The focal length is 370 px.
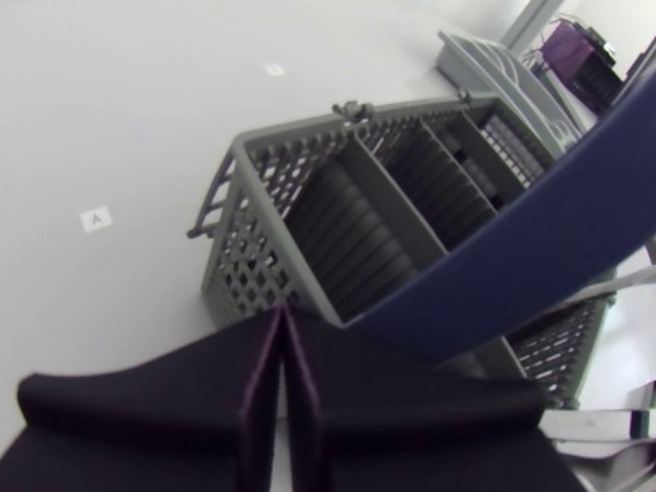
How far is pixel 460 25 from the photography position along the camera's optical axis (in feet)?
3.236

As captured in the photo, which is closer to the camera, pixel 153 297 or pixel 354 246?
pixel 354 246

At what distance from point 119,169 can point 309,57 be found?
25.4 centimetres

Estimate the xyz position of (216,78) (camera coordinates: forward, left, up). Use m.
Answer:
(0.293, 0.096, 0.150)

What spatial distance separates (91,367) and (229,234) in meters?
0.106

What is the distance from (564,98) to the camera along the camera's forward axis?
3.228 ft

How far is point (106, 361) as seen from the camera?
15.6cm

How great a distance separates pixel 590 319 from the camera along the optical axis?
0.174 metres

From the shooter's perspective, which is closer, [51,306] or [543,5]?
[51,306]

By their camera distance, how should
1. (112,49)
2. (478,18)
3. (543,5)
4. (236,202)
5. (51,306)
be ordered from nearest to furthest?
(236,202) < (51,306) < (112,49) < (543,5) < (478,18)

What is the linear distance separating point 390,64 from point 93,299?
1.457 feet

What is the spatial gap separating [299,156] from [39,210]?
0.549 feet

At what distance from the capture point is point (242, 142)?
11.2 cm

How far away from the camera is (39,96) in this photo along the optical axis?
0.679 feet

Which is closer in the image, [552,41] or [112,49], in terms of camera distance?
[112,49]

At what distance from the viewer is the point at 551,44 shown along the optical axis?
3.491ft

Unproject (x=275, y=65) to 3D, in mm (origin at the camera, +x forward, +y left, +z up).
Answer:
(338, 50, 182)

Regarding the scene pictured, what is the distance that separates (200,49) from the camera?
30.7 cm

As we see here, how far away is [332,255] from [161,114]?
0.609ft

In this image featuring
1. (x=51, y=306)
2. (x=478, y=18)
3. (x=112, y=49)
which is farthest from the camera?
(x=478, y=18)

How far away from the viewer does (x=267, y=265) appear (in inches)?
4.74

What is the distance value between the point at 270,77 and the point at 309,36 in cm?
12.6

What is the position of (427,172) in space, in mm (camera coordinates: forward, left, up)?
(186, -53, 38)
